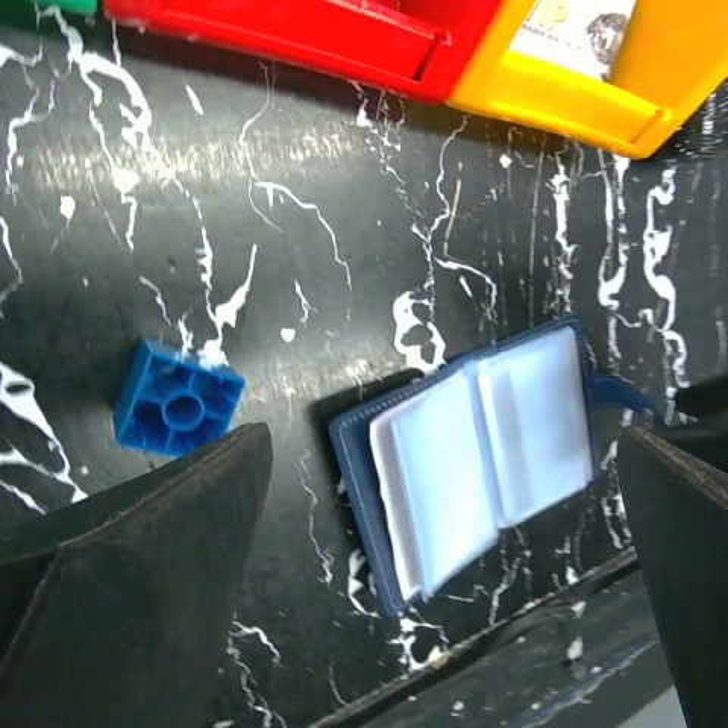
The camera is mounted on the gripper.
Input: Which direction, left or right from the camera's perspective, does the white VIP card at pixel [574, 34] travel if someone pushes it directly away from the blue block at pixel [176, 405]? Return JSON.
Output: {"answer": "right"}
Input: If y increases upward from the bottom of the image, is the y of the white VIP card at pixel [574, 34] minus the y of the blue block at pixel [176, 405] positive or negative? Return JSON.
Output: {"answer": "positive"}
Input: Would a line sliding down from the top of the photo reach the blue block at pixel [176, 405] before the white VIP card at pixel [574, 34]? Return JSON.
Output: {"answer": "no"}
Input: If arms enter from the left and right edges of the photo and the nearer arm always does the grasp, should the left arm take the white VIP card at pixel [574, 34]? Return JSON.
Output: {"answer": "no"}
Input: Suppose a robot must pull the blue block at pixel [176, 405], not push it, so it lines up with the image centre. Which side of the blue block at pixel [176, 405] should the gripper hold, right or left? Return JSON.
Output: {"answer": "right"}
